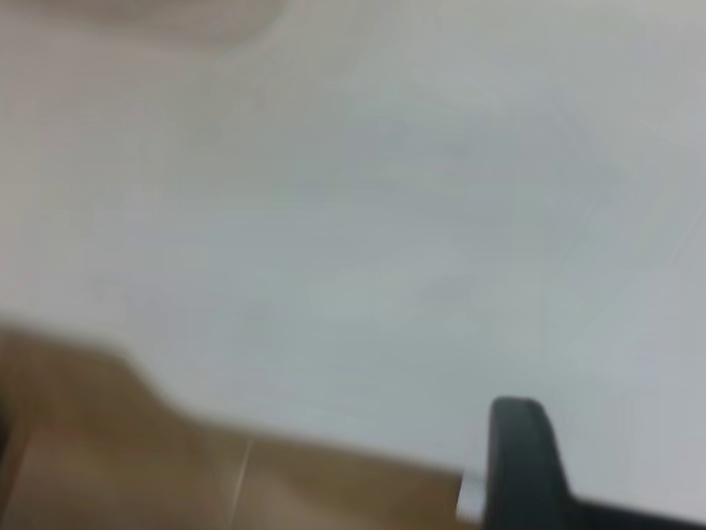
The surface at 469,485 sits 0.378 m from the camera.
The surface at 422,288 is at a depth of 0.400 m.
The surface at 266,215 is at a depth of 0.409 m.
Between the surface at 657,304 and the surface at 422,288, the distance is 0.117 m.
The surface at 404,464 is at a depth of 0.381 m.
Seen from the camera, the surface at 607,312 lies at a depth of 0.399 m.
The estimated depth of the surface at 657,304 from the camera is 0.400 m.
